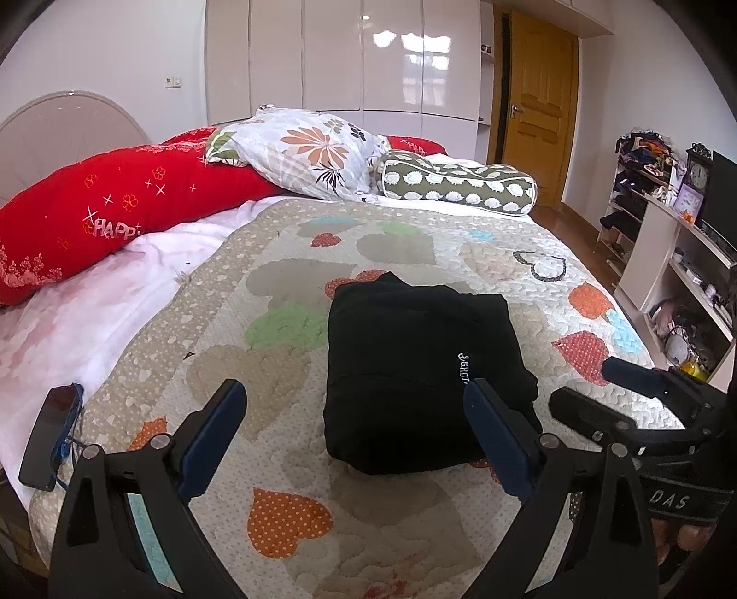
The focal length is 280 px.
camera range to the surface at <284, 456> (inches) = 7.6
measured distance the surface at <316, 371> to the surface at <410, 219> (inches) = 15.7
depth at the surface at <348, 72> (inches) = 60.4
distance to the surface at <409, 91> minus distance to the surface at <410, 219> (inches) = 40.6
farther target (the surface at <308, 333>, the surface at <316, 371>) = surface at <308, 333>
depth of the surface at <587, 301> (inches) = 12.6
